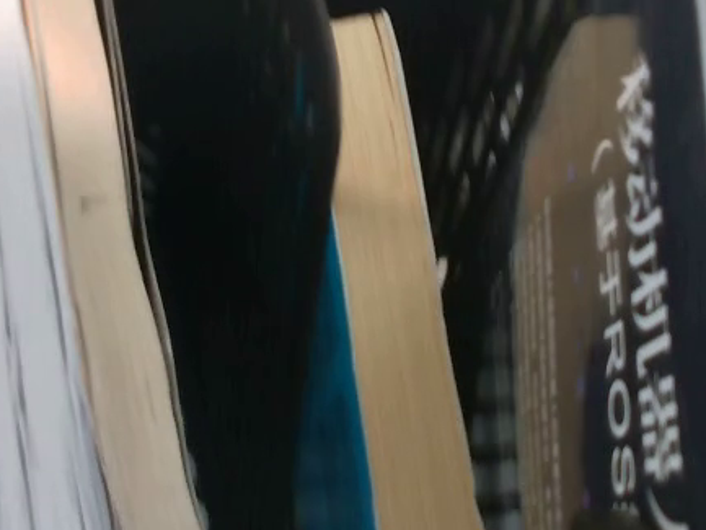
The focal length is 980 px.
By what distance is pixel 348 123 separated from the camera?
271 mm

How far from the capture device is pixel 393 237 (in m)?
0.258

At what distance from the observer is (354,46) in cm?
28.0

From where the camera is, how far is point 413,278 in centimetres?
25.3

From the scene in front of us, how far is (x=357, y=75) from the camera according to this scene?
0.276 m
